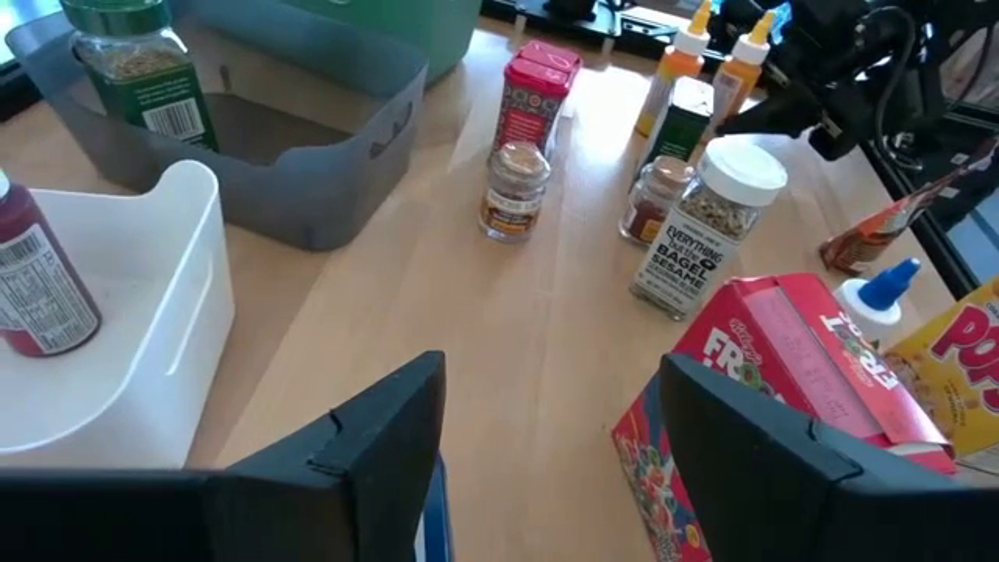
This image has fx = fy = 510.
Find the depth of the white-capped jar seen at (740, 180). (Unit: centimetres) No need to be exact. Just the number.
25
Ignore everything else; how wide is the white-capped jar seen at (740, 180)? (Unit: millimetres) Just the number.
41
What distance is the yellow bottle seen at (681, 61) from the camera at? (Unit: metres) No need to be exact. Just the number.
0.43
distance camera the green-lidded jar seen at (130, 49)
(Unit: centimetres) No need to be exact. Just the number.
26
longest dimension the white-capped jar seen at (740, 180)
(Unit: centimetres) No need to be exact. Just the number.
11
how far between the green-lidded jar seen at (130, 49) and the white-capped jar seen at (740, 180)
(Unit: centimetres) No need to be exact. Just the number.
32
